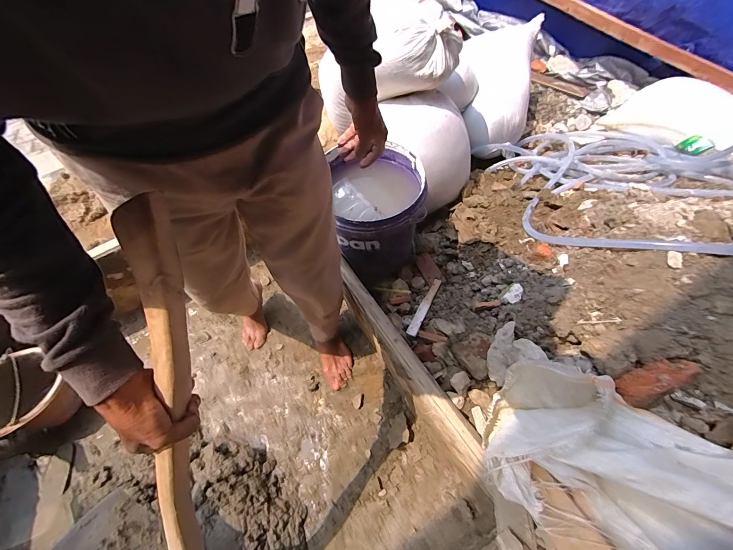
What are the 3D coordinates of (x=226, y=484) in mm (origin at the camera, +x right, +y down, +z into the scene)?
(-347, 520, 777)

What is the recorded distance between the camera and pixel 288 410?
0.950 m

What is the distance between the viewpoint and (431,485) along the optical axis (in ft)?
2.528

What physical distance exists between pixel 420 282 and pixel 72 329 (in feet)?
2.709

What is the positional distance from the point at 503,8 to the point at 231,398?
2317 millimetres

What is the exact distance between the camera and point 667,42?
4.018 ft

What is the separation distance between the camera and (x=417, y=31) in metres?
0.851

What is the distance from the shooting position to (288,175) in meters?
0.418

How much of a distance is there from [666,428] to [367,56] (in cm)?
70.6

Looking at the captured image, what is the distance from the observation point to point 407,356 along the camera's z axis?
702 millimetres

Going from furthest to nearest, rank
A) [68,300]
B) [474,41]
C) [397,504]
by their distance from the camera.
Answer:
1. [474,41]
2. [397,504]
3. [68,300]

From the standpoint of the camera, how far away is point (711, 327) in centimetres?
51.4

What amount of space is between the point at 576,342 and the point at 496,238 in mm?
421

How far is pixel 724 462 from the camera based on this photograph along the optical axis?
0.411m

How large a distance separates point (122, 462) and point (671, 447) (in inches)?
45.68

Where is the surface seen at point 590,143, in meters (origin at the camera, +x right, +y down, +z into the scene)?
(0.893, -0.525, 1.247)

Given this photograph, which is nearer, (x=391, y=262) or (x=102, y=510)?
(x=102, y=510)

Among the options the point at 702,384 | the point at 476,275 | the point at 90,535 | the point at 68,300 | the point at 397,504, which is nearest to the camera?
the point at 68,300

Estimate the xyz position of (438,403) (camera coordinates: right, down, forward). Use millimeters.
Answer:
(146, 259, 633)

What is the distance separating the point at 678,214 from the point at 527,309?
0.378 m

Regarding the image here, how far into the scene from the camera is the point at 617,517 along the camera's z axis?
0.422 m

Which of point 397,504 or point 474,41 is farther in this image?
point 474,41
